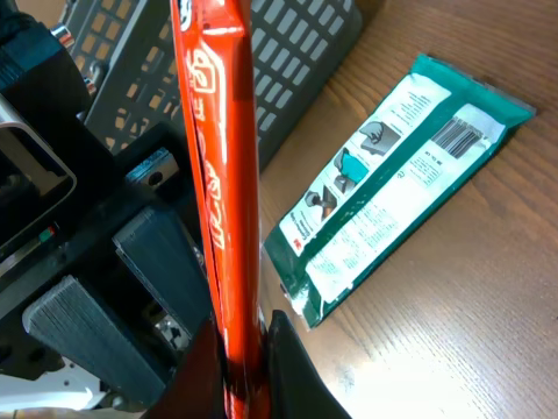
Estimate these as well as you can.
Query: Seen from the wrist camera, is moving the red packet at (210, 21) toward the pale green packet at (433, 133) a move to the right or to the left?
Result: right
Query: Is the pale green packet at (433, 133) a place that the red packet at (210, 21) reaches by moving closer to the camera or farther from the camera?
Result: farther
